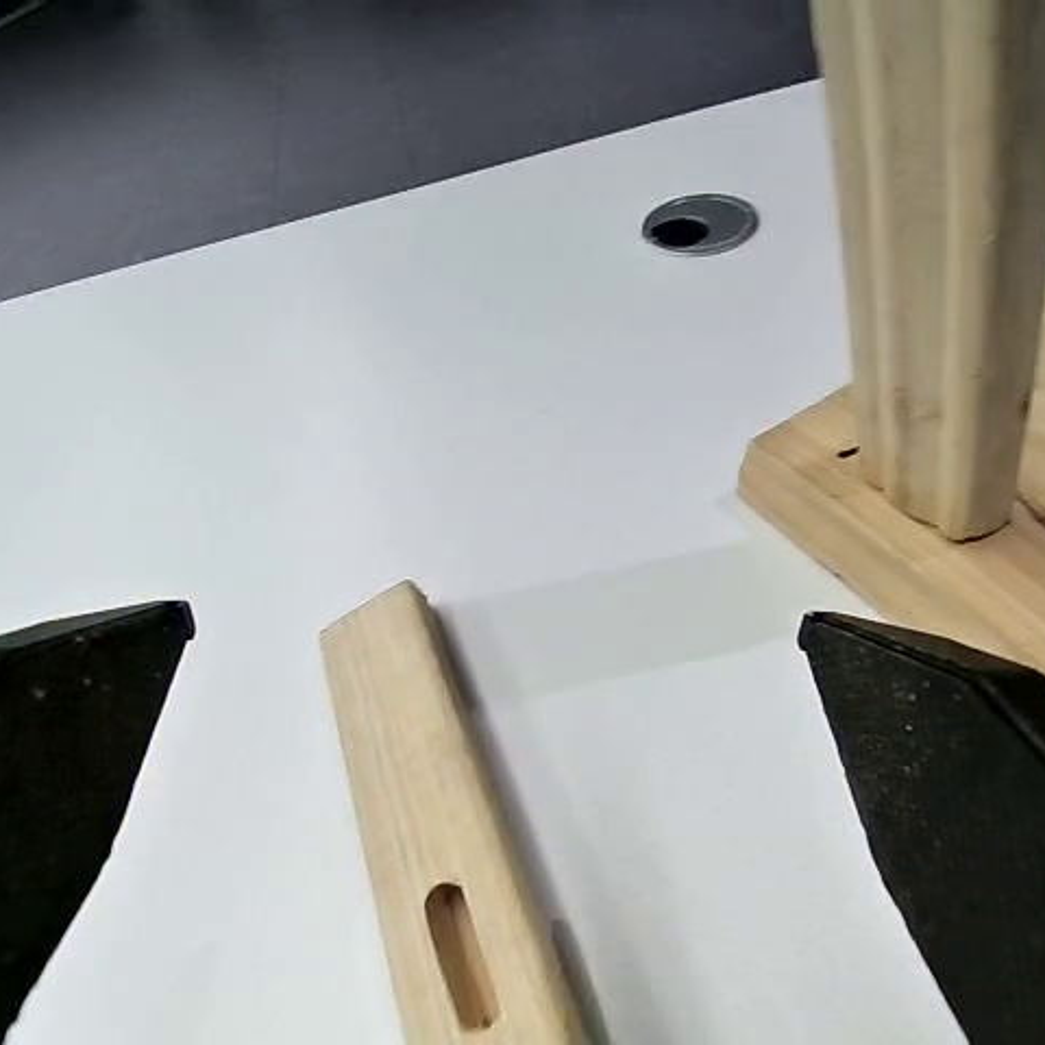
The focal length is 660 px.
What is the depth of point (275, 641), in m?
0.229
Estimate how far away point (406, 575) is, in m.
0.235
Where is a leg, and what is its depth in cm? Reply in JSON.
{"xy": [434, 871], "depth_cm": 16.0}
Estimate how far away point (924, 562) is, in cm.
17.7
